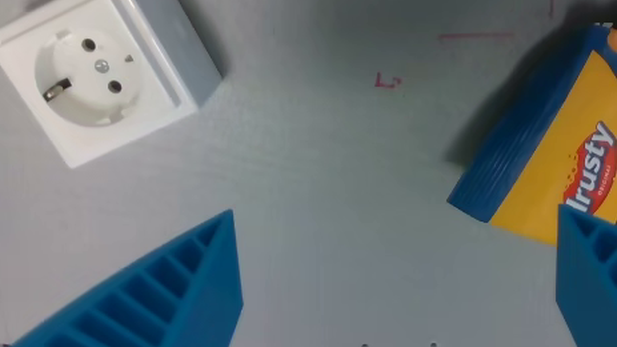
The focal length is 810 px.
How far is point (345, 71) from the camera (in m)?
0.372
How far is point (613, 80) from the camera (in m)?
0.352
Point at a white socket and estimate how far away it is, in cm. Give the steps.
Position in the image: (108, 64)
Opposite edges: (29, 107), (188, 20)
Apparent size = sqrt((188 - 29)^2 + (107 - 20)^2) = 181 px
Actual size ≈ 7.5 cm
Distance from the camera = focal length * actual size / apparent size = 810 * 7.5 / 181 = 33.6 cm
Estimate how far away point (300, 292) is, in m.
0.425
